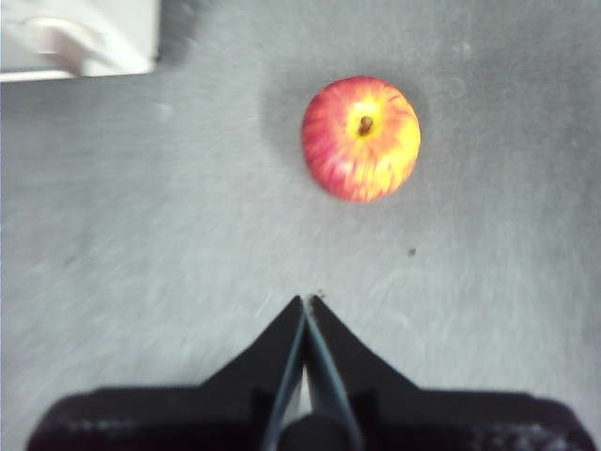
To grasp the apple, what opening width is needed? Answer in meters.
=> 0.069m.
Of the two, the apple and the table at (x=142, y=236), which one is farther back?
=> The table.
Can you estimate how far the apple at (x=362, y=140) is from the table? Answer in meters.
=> 0.175m.
